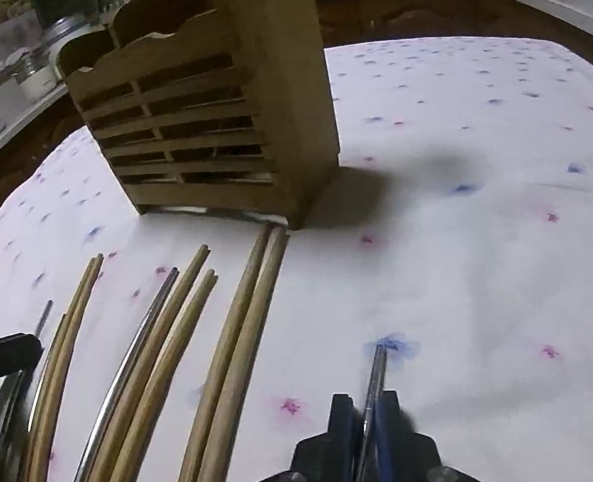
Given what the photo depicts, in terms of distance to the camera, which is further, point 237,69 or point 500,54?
point 500,54

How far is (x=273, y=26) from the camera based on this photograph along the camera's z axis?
151mm

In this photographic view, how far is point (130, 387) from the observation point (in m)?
0.150

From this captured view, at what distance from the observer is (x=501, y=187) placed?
0.591 feet

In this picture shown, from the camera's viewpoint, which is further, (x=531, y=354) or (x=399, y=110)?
(x=399, y=110)

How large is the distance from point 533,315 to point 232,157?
0.501 feet

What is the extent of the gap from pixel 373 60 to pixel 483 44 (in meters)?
0.149

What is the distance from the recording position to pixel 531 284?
0.133 metres

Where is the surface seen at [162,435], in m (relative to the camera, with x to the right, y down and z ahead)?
(-0.055, 0.072, 0.130)

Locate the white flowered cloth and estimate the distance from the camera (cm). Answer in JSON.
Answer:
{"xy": [571, 283], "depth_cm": 12.6}

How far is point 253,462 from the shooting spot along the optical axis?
113 mm

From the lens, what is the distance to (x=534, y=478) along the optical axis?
0.081m

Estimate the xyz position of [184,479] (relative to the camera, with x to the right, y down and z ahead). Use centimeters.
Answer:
(-4.3, 8.0, 11.3)

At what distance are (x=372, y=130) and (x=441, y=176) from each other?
7.9cm

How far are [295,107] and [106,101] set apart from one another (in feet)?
0.374

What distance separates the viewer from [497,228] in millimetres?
160

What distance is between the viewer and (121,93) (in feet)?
0.615

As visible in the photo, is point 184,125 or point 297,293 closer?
point 297,293
